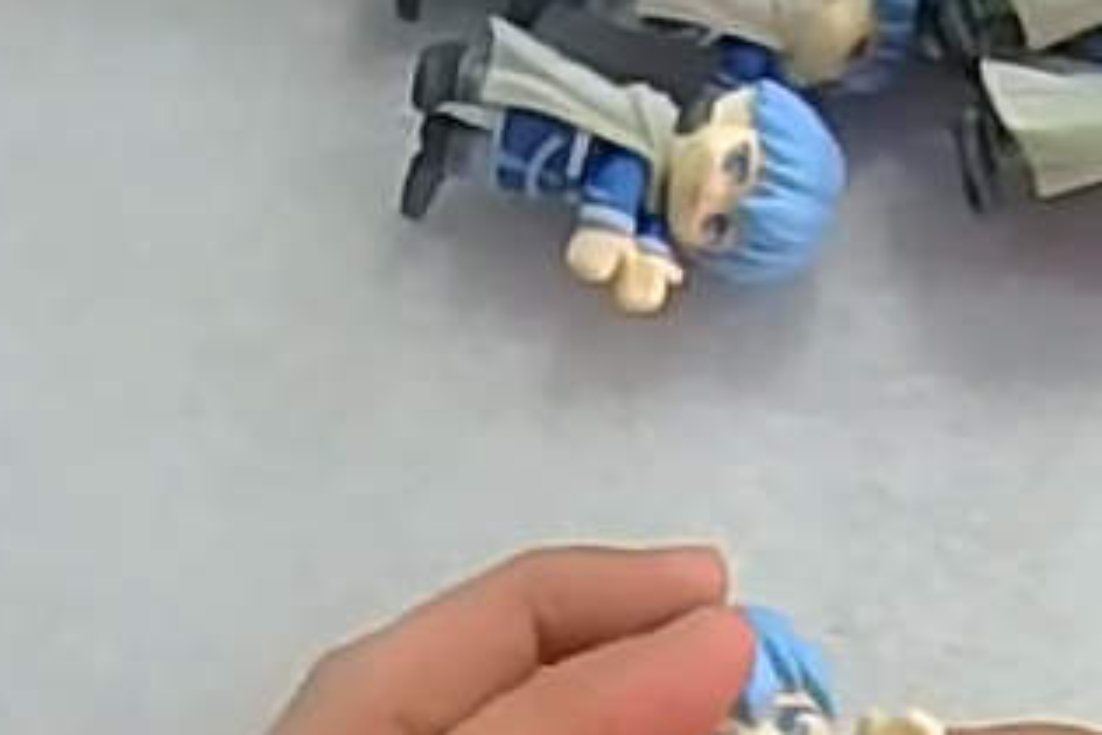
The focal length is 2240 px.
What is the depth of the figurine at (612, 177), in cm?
33.1
